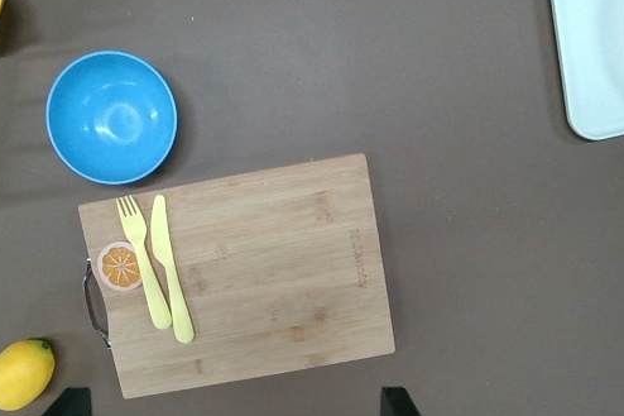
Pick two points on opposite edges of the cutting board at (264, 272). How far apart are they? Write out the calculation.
Real size ≈ 32.2 cm
Edge pixels: (104, 301), (379, 252)
Size in pixels = √((379 - 104)² + (301 - 252)²) = 279 px
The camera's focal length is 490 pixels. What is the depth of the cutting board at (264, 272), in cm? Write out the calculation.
Depth = focal length · real size / size in pixels = 490 · 32.2 / 279 = 56.6 cm
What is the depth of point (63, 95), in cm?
50.7
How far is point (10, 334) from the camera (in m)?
0.583
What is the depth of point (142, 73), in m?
0.512
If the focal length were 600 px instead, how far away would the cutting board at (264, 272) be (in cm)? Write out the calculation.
Depth = focal length · real size / size in pixels = 600 · 32.2 / 279 = 69.2 cm
